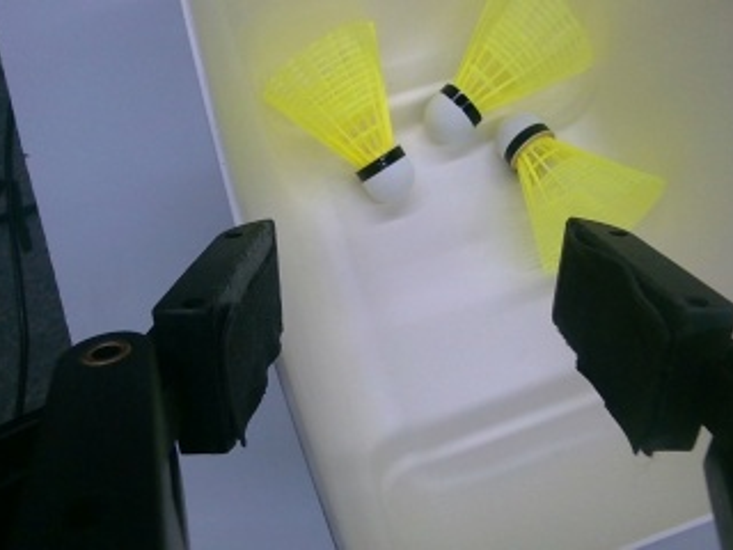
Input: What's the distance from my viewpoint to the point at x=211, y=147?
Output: I'd estimate 27.8 centimetres.
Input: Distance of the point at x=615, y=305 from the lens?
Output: Its depth is about 8.7 centimetres.
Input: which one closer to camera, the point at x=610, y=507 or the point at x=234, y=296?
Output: It looks like the point at x=234, y=296 is nearer.
